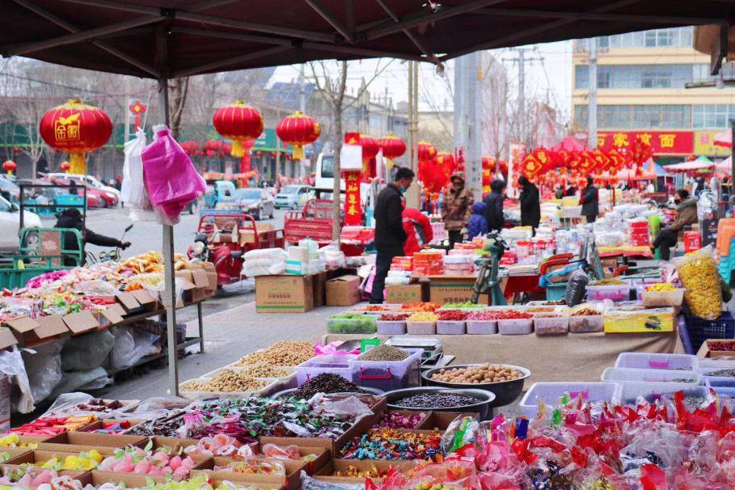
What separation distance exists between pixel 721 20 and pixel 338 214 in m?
15.1

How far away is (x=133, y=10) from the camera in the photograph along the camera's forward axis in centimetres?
484

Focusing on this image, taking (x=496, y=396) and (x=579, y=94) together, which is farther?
(x=579, y=94)

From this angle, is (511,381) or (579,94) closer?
(511,381)

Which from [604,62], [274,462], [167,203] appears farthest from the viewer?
[604,62]

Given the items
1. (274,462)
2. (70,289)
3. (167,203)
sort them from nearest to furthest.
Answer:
(274,462), (167,203), (70,289)

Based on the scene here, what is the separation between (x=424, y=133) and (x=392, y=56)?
7044 cm

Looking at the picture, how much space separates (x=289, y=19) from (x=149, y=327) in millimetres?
5999

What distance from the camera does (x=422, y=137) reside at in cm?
7607

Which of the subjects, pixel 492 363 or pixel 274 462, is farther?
pixel 492 363

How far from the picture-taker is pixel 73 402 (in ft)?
21.2

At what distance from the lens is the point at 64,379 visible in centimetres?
875

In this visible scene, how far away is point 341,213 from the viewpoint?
91.4 feet

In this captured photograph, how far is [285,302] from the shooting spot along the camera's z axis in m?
14.3

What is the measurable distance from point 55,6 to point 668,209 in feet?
92.9

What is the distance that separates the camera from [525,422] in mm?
4072

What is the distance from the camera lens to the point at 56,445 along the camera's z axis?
476cm

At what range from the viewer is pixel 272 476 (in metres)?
4.01

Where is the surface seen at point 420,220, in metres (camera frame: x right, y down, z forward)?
(1.08, -0.50, 17.19)

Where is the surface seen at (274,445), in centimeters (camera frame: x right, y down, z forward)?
(-51, 109, 460)

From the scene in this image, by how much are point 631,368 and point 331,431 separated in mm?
2986

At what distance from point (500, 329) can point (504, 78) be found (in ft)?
176

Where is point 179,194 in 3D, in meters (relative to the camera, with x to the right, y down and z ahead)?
(-1.31, -0.35, 5.91)
